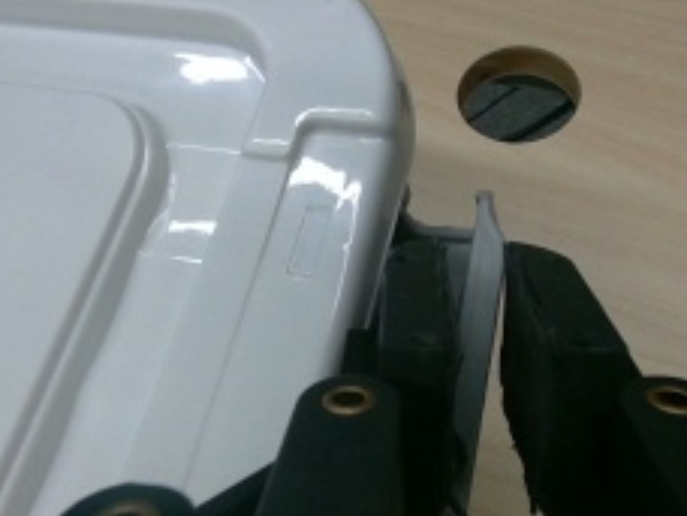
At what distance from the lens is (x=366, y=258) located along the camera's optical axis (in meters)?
0.108

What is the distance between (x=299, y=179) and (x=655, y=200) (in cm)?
16.1

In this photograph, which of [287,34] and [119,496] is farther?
[287,34]

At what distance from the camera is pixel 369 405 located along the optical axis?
7.0 centimetres

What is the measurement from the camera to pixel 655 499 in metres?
0.057

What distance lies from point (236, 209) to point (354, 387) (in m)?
0.057

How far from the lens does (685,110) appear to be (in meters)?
0.240

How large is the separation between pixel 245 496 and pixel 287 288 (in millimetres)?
42

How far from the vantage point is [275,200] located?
119mm

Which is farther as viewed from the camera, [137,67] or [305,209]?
[137,67]

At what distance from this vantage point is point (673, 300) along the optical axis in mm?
209

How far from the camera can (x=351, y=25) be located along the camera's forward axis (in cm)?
14.3

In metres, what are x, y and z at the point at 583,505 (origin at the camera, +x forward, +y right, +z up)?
(0.075, 0.028, -0.029)

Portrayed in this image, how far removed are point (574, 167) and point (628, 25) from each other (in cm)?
7.5

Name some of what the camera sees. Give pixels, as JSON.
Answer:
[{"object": "lid", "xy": [82, 164]}, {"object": "thin grey side latch", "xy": [477, 300]}]

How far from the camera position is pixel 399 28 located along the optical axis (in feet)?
0.958

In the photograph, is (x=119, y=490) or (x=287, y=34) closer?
(x=119, y=490)

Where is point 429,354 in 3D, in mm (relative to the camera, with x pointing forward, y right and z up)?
(76, 10, -11)
